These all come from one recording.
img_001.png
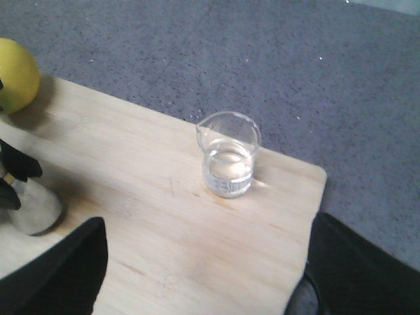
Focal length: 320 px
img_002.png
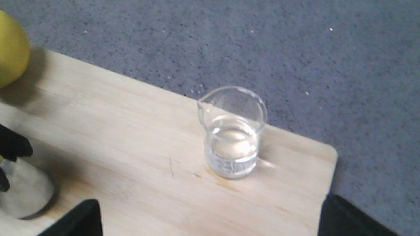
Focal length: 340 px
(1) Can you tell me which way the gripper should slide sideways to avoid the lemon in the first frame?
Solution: right
